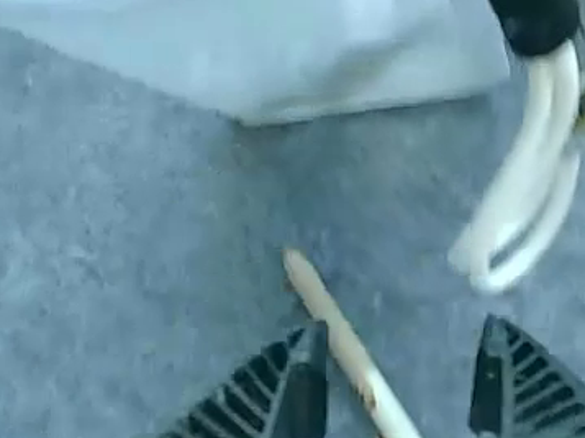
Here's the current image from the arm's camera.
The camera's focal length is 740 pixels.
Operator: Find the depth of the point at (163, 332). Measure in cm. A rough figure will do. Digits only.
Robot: 31
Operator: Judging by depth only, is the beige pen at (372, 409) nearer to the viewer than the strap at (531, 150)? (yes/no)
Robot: No.
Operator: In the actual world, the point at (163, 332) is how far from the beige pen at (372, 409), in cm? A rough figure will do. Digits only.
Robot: 10
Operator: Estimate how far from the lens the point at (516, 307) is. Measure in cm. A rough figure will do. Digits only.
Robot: 27
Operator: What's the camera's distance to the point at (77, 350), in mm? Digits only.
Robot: 315
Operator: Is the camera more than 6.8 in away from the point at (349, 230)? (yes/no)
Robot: Yes.
